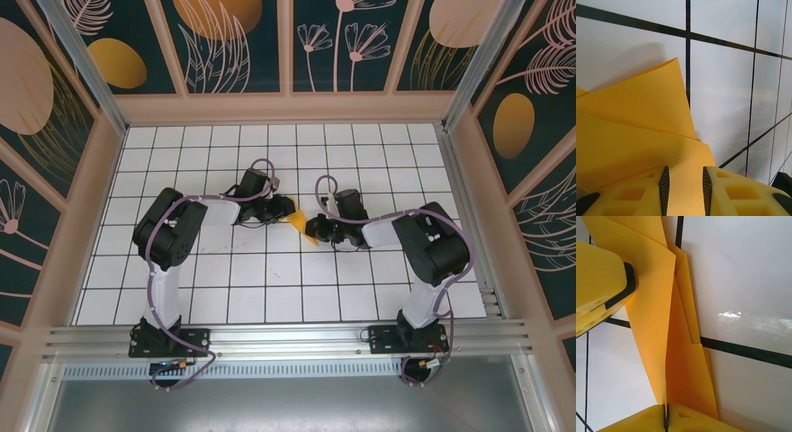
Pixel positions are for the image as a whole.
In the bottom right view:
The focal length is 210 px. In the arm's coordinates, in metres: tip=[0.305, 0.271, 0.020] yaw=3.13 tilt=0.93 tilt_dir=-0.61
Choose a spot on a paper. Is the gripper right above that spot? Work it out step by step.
Paper: pixel (658, 316)
Spot straight below the gripper: (682, 411)
Offset right in the picture ≈ -0.007 m
Offset up in the picture ≈ 0.046 m
Picture right, in the arm's axes = (cos(yaw), sin(yaw)) = (cos(3.13), sin(3.13)) = (-1.000, 0.012)
Picture up, in the arm's axes = (-sin(yaw), cos(yaw)) = (-0.012, -1.000)
Move = offset right × picture right + offset up × picture up = -0.007 × (-1.000, 0.012) + 0.046 × (-0.012, -1.000) = (0.006, -0.046) m
New position = tip + move = (0.305, 0.271) + (0.006, -0.046) = (0.311, 0.225) m
Length of the move = √(0.006² + (-0.046)²) = 0.046 m
Lined up (within 0.02 m)? 0.046 ≥ 0.02, so no
